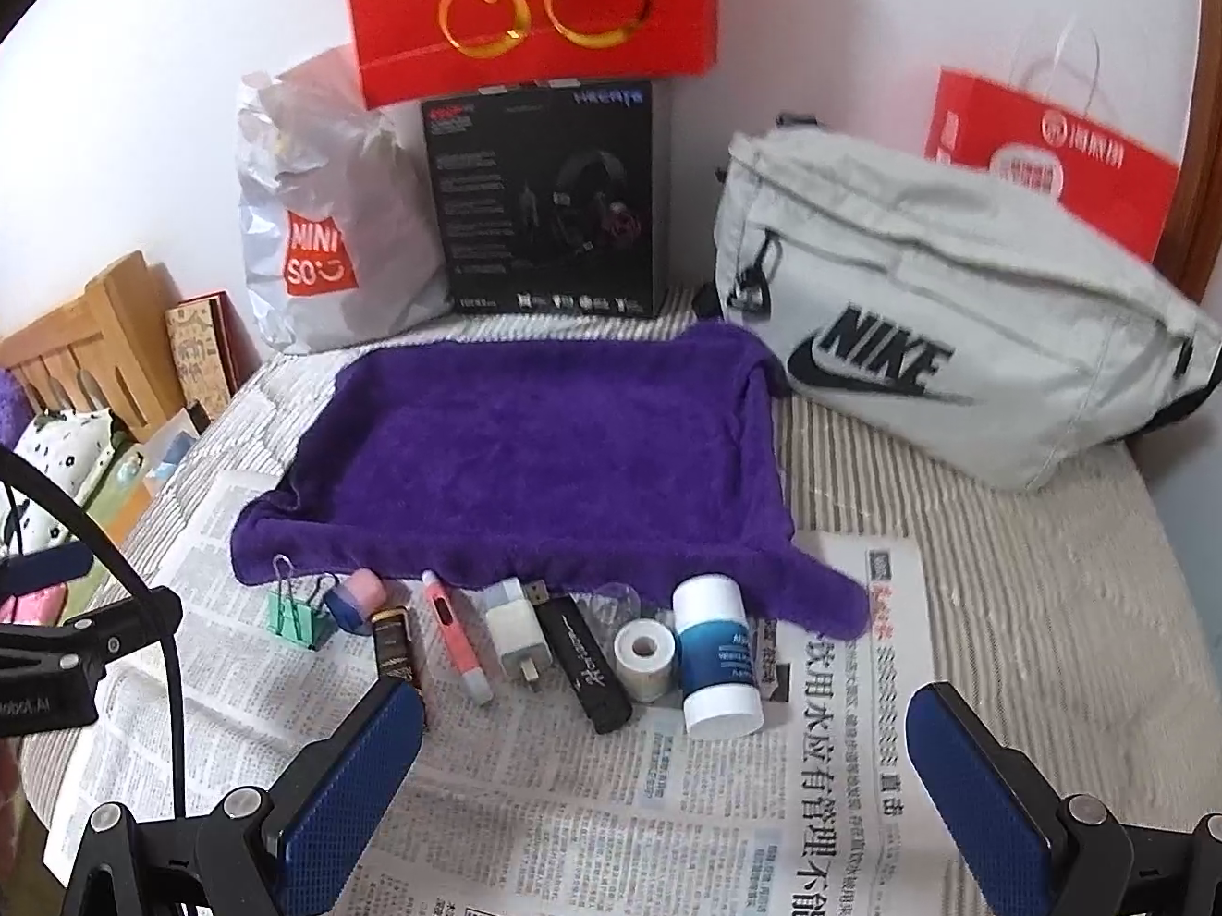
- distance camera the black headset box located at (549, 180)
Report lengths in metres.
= 0.422
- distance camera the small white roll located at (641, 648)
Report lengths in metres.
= 0.272
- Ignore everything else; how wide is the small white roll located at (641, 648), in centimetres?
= 2.8
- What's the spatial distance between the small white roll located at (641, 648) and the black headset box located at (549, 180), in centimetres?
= 39.5
